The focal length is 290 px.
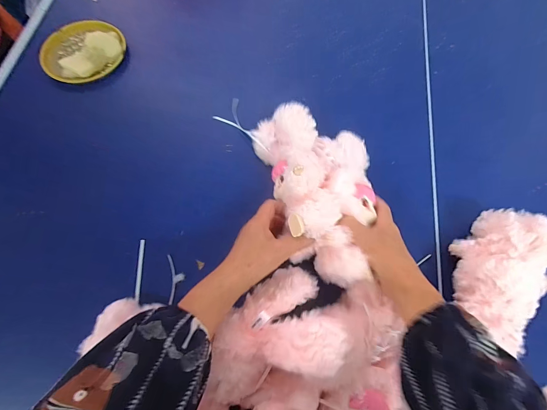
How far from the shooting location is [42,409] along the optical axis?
188mm

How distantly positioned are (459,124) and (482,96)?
7.3cm

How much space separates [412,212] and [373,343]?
0.685 feet

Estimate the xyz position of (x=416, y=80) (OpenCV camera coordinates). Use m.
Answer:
(0.255, -0.222, 0.522)

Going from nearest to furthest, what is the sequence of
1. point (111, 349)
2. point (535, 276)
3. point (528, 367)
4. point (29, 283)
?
point (111, 349)
point (535, 276)
point (528, 367)
point (29, 283)

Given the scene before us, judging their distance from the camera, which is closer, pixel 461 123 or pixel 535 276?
pixel 535 276

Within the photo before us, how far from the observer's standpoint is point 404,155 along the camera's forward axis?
470mm

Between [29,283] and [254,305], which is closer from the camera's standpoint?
[254,305]

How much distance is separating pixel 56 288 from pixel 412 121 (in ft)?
2.609

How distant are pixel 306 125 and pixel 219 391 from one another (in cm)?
35.4

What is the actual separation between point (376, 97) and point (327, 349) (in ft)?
1.401

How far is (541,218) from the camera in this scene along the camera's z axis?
13.60 inches

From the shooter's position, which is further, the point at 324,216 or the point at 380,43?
the point at 380,43

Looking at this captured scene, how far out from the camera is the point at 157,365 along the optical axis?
0.713 ft

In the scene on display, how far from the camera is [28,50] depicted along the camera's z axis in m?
0.503

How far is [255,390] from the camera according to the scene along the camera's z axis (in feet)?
0.974

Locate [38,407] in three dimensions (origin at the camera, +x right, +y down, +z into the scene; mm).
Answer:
(-160, 138, 189)

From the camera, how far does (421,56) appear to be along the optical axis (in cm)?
54.0

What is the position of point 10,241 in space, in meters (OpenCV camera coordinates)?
(-0.499, 0.070, 0.531)

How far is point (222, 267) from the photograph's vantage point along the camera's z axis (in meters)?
0.303

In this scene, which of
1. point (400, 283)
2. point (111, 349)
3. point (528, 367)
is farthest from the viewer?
point (528, 367)

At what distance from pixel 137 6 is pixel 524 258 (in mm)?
776

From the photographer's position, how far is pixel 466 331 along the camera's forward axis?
22.8 centimetres
